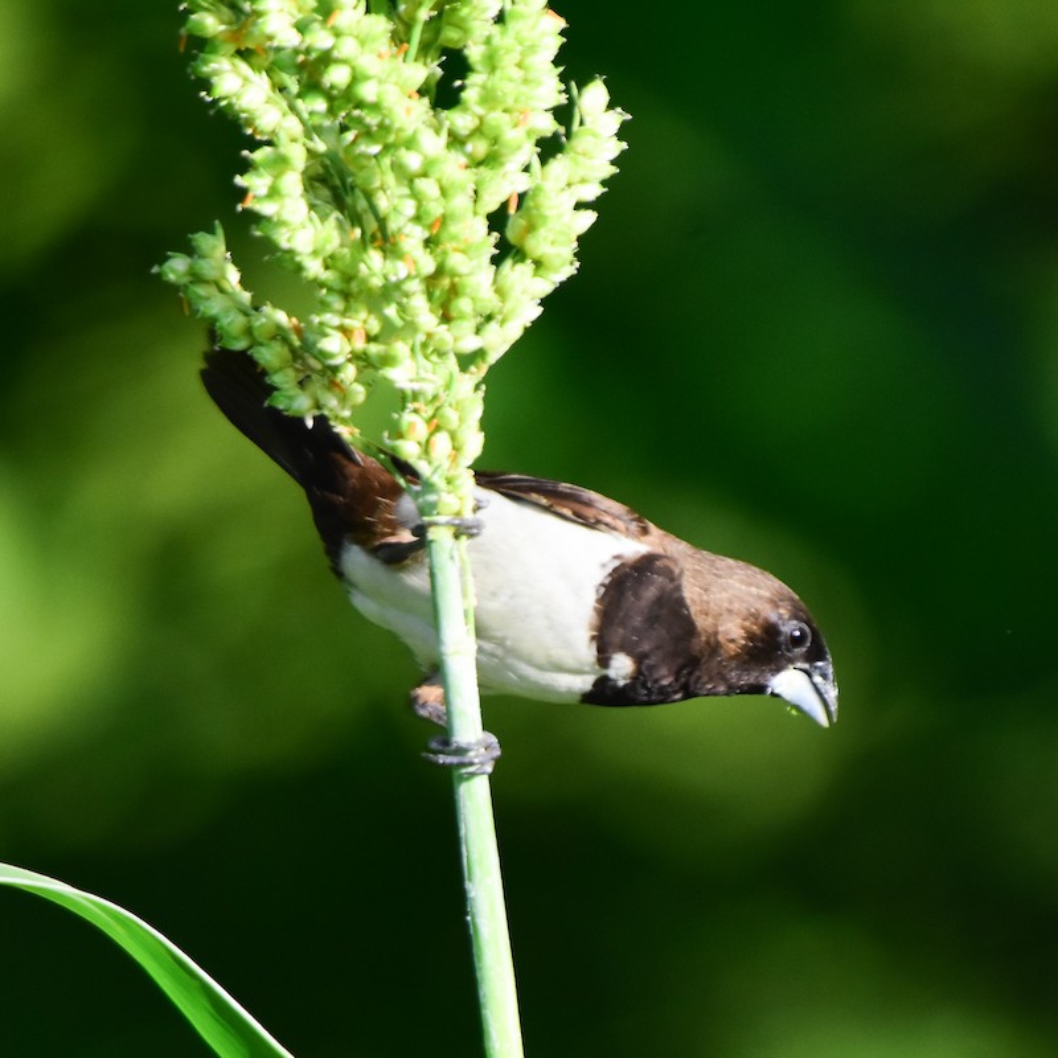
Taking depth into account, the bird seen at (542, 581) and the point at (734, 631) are 3.8 cm apart.
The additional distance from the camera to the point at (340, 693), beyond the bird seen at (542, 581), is 10.4 cm.
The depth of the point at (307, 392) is 26.9 cm.
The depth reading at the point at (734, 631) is 42.8 cm.
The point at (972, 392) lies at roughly 49.6 cm from the camera.
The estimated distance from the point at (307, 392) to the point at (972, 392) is 24.3 cm.
